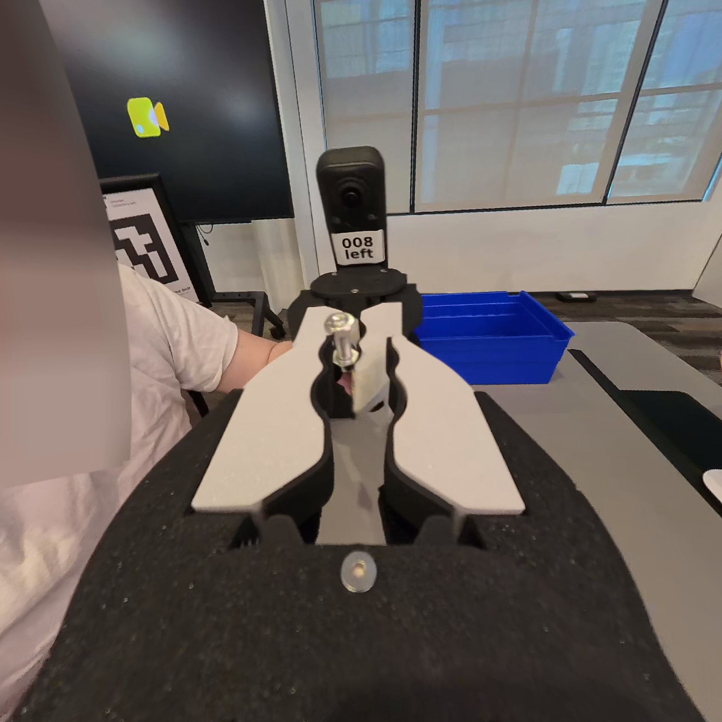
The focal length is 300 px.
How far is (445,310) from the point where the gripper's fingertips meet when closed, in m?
0.575

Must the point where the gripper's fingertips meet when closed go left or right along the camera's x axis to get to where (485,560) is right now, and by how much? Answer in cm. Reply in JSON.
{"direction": "right", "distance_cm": 2.1}

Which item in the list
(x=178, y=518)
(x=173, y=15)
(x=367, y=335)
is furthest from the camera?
(x=173, y=15)

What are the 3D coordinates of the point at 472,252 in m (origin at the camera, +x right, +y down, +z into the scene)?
(1.007, -0.983, 2.744)

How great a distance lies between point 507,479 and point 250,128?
5.752 feet

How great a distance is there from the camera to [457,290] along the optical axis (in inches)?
115.57

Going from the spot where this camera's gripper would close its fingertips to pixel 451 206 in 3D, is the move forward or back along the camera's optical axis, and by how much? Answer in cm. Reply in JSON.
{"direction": "forward", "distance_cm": 249.6}

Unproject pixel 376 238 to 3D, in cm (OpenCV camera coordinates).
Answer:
(1.2, -9.3, 23.0)

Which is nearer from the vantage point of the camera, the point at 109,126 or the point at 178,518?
the point at 178,518

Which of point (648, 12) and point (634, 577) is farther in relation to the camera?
point (648, 12)

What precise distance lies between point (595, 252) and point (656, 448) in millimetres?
2974

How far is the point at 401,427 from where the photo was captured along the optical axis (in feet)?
0.264

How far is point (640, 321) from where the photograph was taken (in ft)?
7.668

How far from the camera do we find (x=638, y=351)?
0.604 metres

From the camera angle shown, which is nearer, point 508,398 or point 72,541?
point 72,541

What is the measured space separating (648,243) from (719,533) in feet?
10.712

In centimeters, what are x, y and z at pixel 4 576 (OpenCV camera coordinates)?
(-26.3, 15.9, 22.3)

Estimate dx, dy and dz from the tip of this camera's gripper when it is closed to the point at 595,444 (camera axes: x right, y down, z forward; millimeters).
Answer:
(321, 124, 271)

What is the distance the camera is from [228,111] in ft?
4.370

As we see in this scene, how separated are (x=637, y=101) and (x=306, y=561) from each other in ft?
11.411

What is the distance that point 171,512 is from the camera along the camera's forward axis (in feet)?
0.197

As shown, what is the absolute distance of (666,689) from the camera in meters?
0.041

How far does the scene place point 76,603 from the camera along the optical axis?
0.048m

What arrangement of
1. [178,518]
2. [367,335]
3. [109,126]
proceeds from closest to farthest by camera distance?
1. [178,518]
2. [367,335]
3. [109,126]

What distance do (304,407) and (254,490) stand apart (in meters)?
0.027

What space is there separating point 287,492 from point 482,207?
3081 mm

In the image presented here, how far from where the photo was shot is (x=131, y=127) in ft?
4.586
